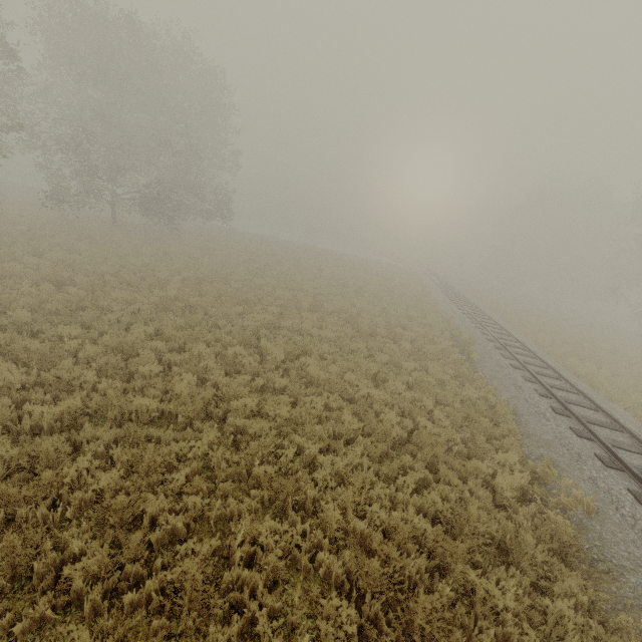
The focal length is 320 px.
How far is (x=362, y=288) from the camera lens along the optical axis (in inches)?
963

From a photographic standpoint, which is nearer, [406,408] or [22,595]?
[22,595]

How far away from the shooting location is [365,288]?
25.9 metres

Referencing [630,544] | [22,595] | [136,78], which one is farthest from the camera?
[136,78]

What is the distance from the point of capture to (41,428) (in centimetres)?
610

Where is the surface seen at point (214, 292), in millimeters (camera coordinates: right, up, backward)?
(-5208, 1394, -15648)

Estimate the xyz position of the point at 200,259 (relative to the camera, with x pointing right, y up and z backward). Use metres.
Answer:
(-8.23, 4.20, -21.86)

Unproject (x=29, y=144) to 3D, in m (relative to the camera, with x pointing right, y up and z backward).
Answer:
(-20.96, 12.67, -23.09)

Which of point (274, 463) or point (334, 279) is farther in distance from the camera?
point (334, 279)

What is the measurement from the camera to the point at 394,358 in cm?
1256

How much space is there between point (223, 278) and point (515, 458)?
52.7ft

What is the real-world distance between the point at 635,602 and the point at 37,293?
16.9 metres

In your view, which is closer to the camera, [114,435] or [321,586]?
[321,586]

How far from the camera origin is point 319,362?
37.0ft

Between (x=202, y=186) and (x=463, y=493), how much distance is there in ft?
107

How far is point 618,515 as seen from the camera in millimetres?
6648

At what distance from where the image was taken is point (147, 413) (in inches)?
276

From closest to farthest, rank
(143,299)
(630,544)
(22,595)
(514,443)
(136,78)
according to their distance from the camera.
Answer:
(22,595) < (630,544) < (514,443) < (143,299) < (136,78)

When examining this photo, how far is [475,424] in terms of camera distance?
29.1 ft

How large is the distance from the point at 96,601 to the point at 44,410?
12.6 ft

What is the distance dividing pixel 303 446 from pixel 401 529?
2549mm

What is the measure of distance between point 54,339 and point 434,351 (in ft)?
44.7
